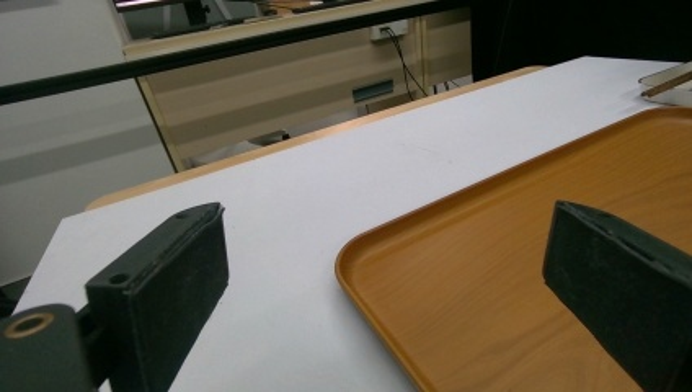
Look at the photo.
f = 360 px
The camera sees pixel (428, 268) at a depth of 0.217m.
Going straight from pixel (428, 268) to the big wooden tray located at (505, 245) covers 0.052m.
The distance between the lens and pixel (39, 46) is 1.029m.
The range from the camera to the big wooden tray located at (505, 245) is 0.223m.
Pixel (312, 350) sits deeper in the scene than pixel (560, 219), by 0.091m.
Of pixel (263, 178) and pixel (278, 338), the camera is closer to pixel (278, 338).
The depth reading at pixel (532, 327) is 0.170m.
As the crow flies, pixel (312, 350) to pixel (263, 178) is 0.228m.
